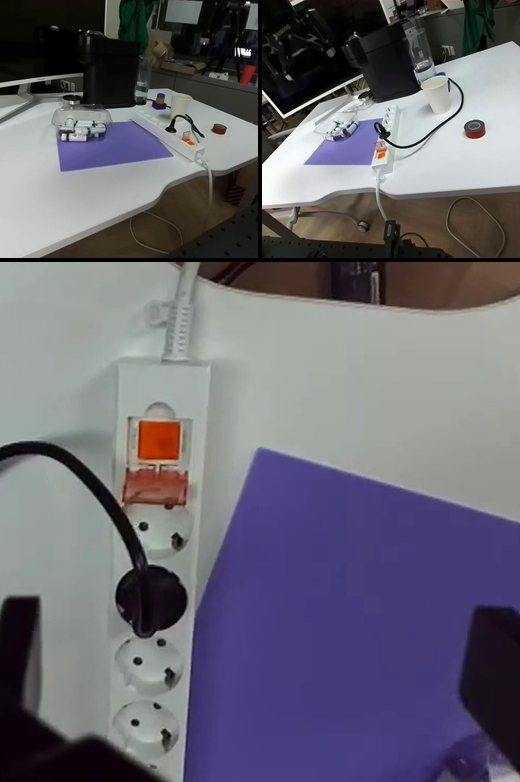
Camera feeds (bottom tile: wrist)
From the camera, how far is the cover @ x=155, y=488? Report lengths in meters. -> 0.410
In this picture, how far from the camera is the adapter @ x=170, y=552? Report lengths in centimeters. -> 43.0
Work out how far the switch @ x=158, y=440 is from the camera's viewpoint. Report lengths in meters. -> 0.409
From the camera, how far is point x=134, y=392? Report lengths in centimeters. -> 39.7
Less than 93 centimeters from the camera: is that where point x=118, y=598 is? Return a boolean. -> true
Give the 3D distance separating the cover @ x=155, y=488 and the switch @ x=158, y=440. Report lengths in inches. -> 1.0
